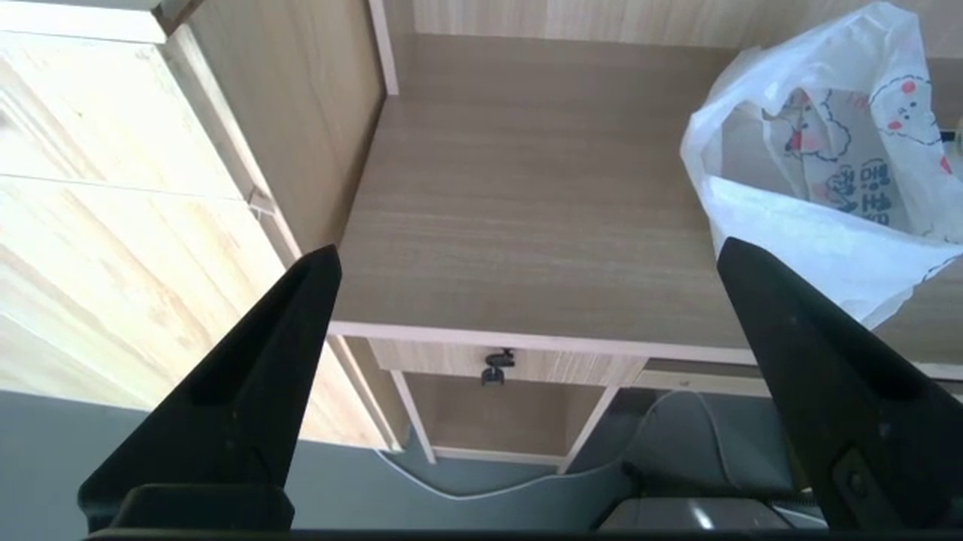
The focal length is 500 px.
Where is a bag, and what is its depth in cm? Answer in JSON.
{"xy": [814, 157], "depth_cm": 57.2}
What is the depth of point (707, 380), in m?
0.552
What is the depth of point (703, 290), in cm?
47.6
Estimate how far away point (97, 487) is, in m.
0.067
